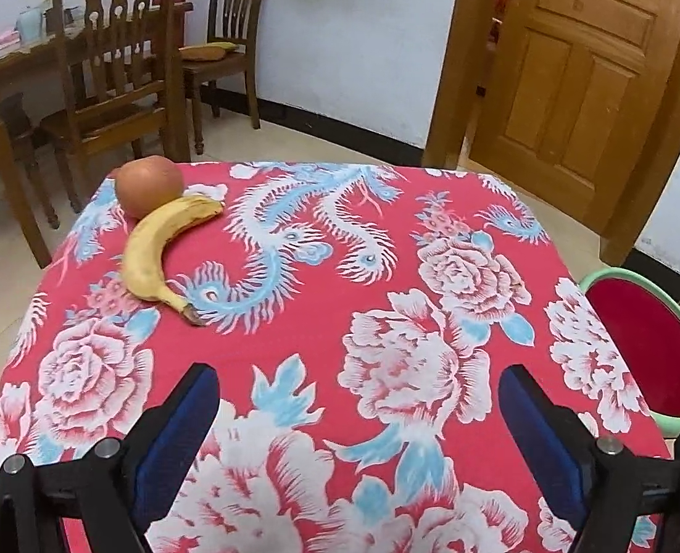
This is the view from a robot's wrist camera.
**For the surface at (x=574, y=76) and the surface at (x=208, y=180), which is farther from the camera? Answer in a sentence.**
The surface at (x=574, y=76) sits farther back.

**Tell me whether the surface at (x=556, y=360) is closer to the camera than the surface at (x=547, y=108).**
yep

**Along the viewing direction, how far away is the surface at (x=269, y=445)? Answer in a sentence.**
The surface at (x=269, y=445) sits about 8.9 inches away.

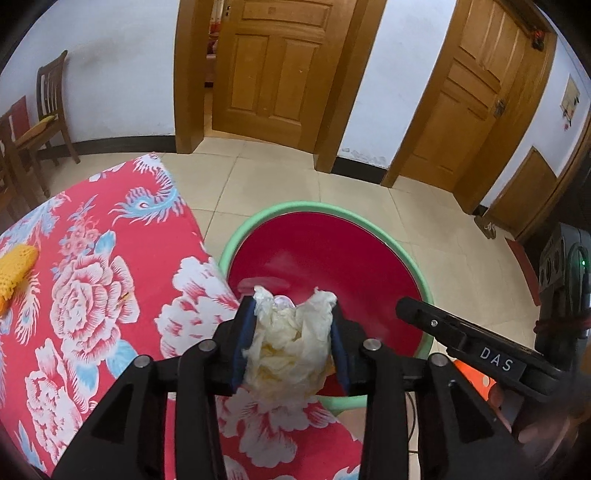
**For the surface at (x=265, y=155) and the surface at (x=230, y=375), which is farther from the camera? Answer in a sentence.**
The surface at (x=265, y=155) sits farther back.

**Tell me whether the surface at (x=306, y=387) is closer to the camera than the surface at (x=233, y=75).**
yep

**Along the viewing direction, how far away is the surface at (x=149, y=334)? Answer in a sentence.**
The surface at (x=149, y=334) sits about 5.6 inches away.

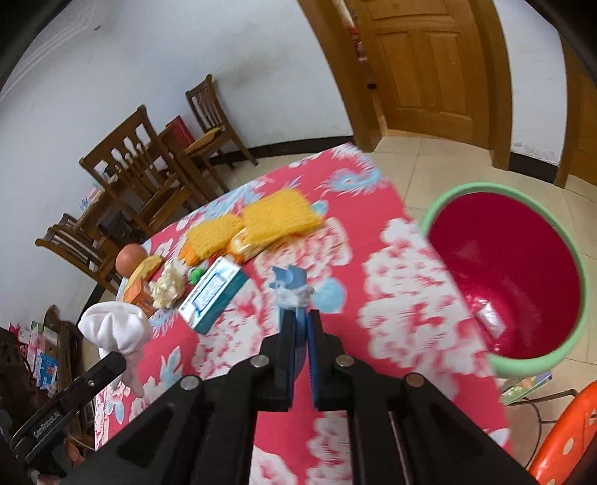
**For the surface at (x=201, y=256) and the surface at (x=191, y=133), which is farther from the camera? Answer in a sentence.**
The surface at (x=191, y=133) sits farther back.

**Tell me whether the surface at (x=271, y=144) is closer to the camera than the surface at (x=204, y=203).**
nope

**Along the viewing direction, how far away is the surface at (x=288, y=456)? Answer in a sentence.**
The surface at (x=288, y=456) sits about 5.2 inches away.

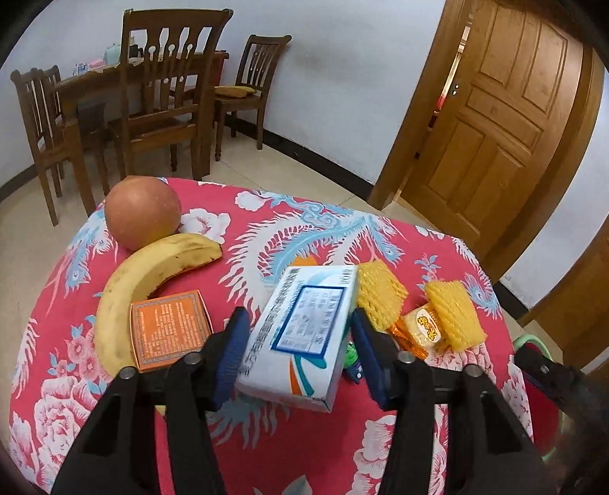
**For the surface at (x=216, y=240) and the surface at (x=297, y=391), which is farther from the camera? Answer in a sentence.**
The surface at (x=216, y=240) sits farther back.

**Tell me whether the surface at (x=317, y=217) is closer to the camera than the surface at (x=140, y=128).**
yep

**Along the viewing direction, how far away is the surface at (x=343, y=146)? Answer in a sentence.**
The surface at (x=343, y=146) sits about 55.5 inches away.

